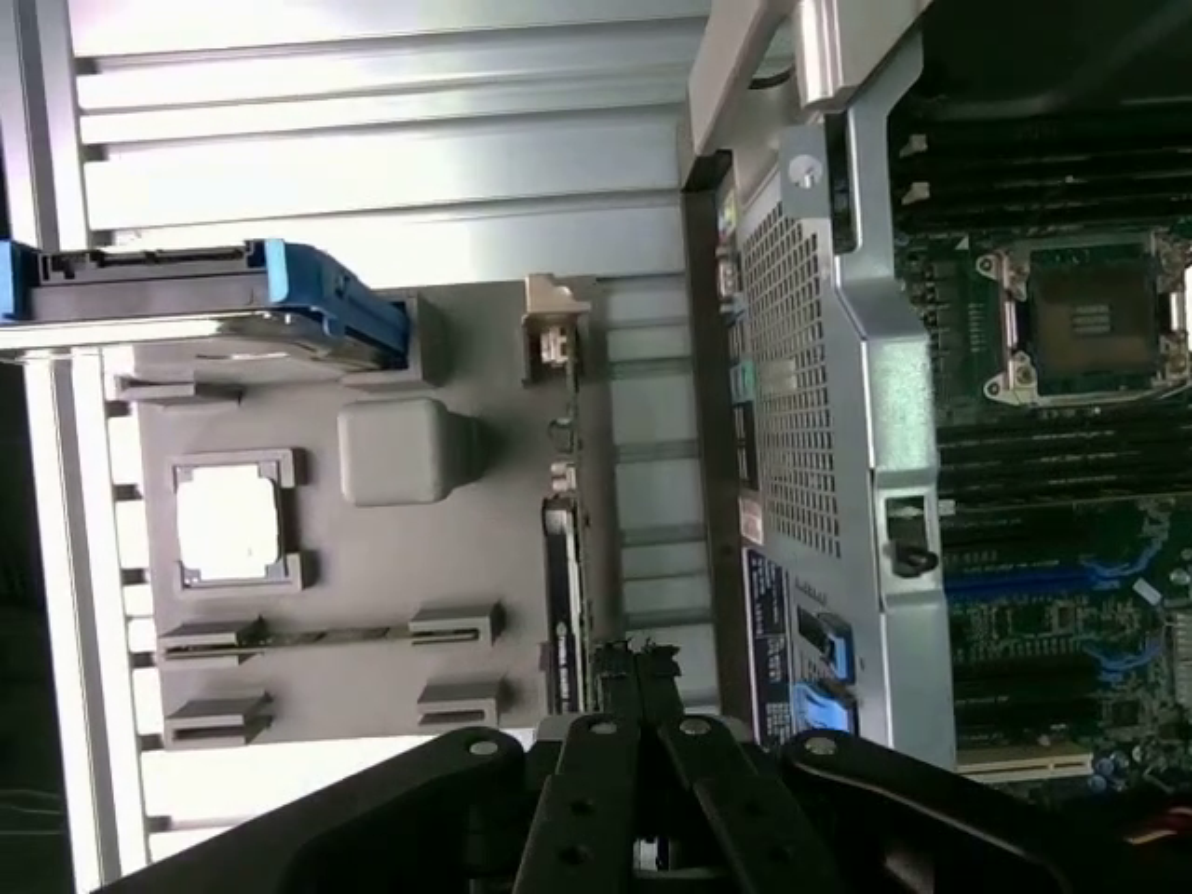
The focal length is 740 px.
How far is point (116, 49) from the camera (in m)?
0.34
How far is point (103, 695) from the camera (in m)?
0.35
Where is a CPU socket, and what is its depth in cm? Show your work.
Pixel: (1094, 306)
Edges: (1082, 237), (1092, 403)
Apparent span = √((1092 − 1082)² + (403 − 237)²) = 166 px
Physical span ≈ 7.5 cm
Distance from the camera = focal length × physical span ÷ apparent span = 740 × 7.5 ÷ 166 = 33.4 cm
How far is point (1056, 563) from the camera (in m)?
0.33
